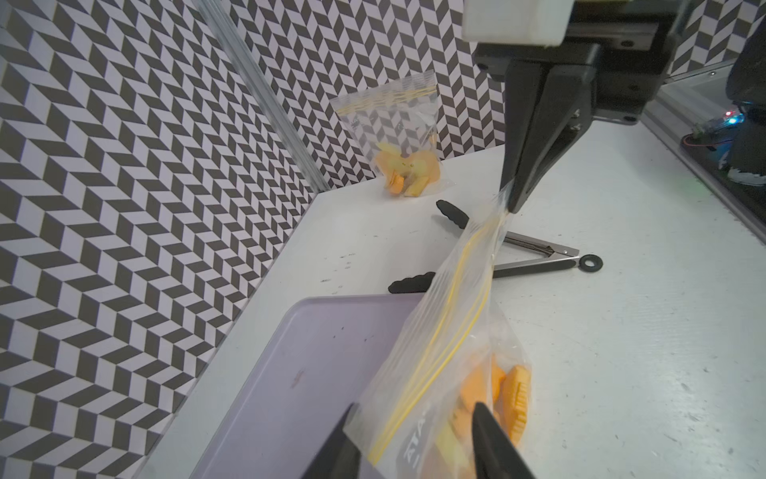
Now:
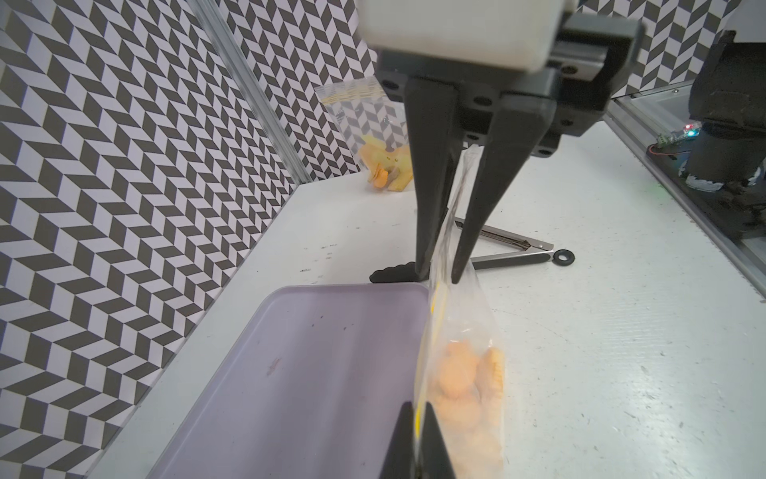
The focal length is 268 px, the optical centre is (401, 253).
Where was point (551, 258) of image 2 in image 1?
[576, 264]
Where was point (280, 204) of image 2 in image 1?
[300, 213]
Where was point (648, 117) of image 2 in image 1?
[682, 105]
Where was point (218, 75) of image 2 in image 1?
[238, 91]
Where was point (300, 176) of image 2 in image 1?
[318, 185]
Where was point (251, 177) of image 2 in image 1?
[272, 190]
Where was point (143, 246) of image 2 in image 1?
[175, 263]
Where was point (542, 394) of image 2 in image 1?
[571, 413]
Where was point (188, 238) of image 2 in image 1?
[216, 253]
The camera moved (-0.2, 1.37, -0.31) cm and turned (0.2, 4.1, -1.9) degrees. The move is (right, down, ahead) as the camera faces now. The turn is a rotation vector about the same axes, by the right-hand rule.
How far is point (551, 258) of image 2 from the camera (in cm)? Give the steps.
Match in image 1: (576, 264)
Lens distortion: small
Without the rotation = (576, 264) rotated by (-0.2, -4.1, 1.9) degrees = (549, 270)
Shift in y = 270 - 258 = 12 px
Pixels from centre = 270 - 253 = 17 px
Depth = (focal length · move down - pixels from centre · move ahead) / shift = (268 · 1.37 - 17 · (-0.31)) / 12 = (367.16 - (-5.27)) / 12 = 372.43 / 12 = 31.0 cm
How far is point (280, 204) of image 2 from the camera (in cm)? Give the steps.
Match in image 1: (300, 213)
Lens distortion: small
Without the rotation = (300, 213) rotated by (-0.2, -4.1, 1.9) degrees = (279, 209)
Shift in y = 209 - 204 = 5 px, too small to triangulate
Depth by eye ≈ 68.0 cm
